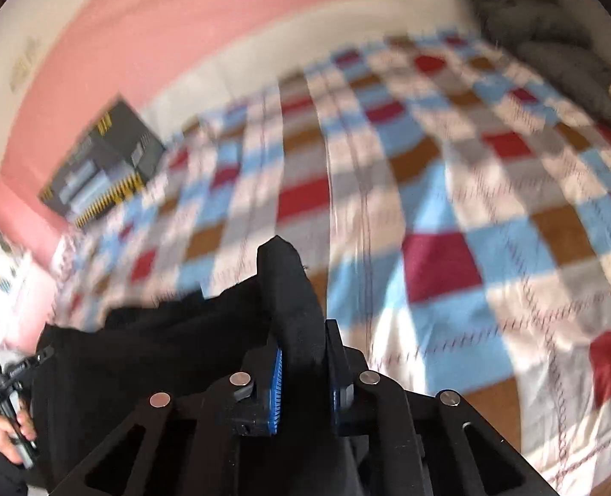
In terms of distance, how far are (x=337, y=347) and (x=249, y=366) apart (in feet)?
0.111

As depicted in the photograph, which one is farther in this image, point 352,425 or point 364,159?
point 364,159

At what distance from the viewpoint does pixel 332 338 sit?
102 mm

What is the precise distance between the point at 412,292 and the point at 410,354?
5.3 centimetres

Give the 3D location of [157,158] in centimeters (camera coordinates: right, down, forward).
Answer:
(-41.6, -25.9, 63.4)

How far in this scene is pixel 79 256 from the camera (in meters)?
0.605

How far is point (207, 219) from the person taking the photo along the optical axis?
0.400m

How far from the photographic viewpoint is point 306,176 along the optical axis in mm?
362

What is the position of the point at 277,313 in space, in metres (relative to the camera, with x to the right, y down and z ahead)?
(-0.012, 0.028, 0.111)

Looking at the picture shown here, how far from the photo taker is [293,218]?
0.323 m

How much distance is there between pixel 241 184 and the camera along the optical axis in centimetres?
41.6

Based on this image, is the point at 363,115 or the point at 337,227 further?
the point at 363,115

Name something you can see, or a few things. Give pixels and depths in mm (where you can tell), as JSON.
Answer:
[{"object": "checked bedspread", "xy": [453, 180], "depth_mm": 253}, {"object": "black garment", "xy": [141, 359]}]

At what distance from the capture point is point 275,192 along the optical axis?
1.210 feet

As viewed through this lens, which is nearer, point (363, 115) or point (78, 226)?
point (363, 115)

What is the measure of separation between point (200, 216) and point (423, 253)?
346 mm

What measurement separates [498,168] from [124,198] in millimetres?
835

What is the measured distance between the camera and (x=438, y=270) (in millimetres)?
209
